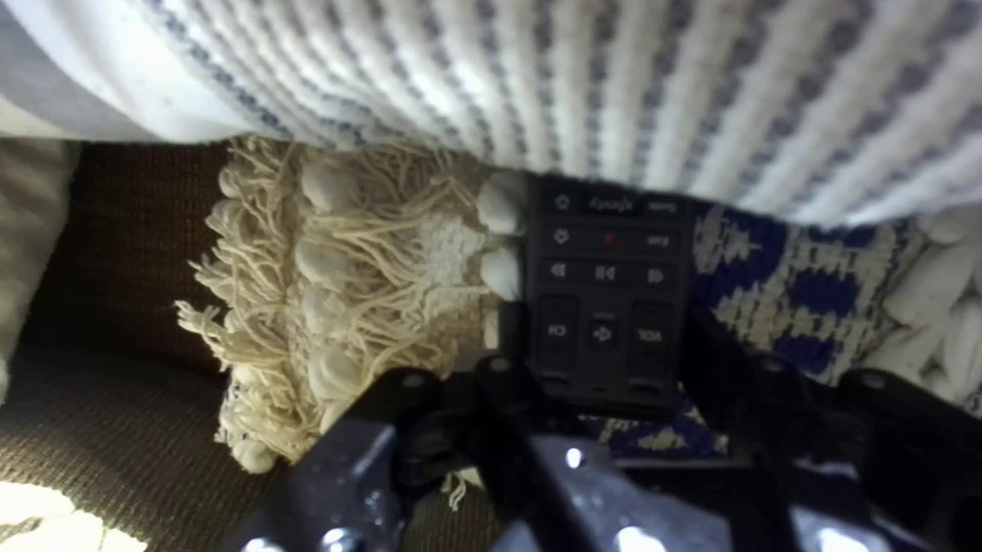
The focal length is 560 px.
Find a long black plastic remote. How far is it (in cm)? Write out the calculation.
Location: (608, 248)
Opposite edges: (526, 291), (686, 305)
Apparent span = √((686 − 526)² + (305 − 291)²) = 161 px
Physical span ≈ 4.3 cm
Depth = focal length × physical span ÷ apparent span = 560 × 4.3 ÷ 161 = 15.0 cm
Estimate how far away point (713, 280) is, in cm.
16.9
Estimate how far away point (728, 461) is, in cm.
9.9
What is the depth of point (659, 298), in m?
0.153
